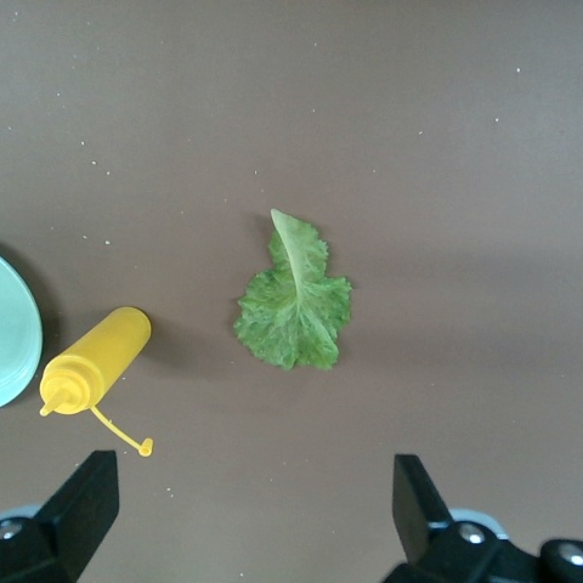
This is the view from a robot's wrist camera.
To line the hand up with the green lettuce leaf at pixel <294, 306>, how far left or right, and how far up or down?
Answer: 1.7 cm right, 1.2 cm up.
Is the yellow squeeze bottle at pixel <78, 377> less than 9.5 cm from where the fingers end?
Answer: No.
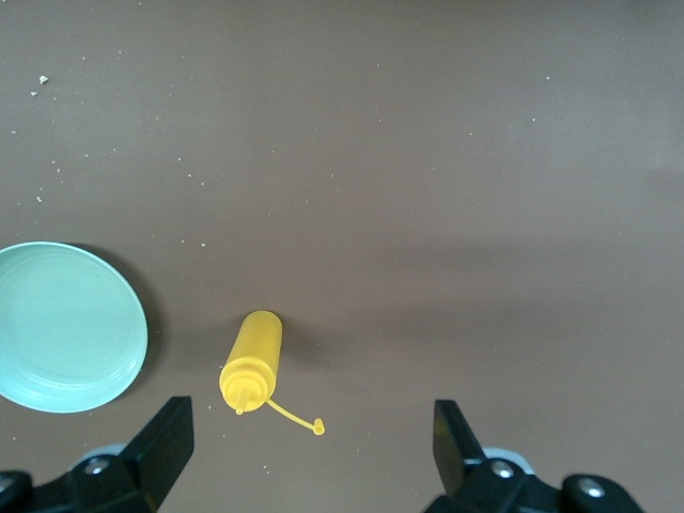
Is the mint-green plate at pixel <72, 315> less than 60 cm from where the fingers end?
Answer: Yes.
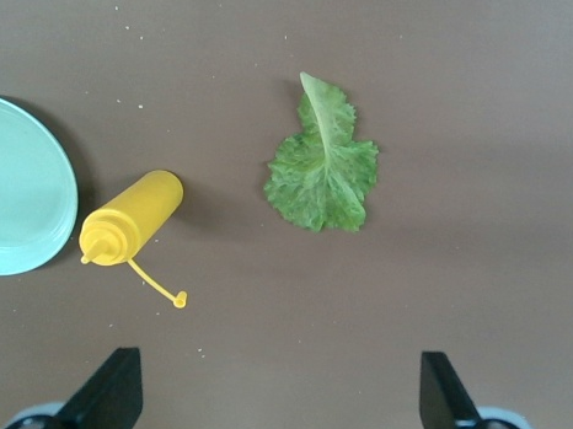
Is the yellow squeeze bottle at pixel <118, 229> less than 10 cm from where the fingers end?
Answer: No.
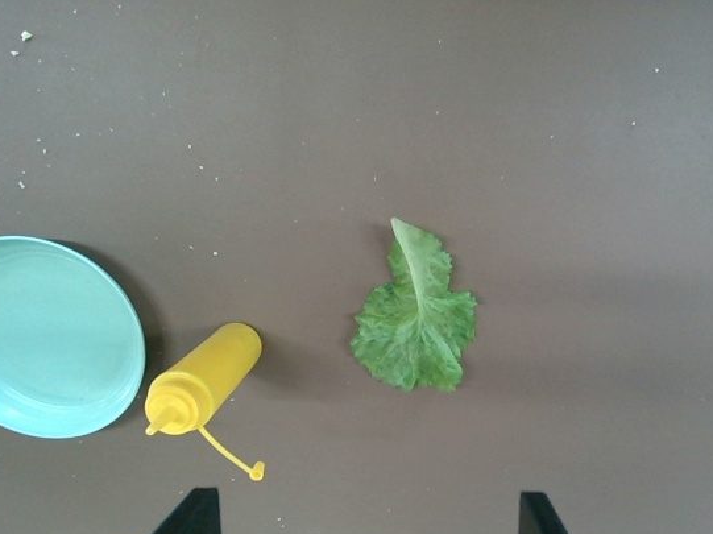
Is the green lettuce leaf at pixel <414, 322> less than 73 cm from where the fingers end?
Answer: Yes.
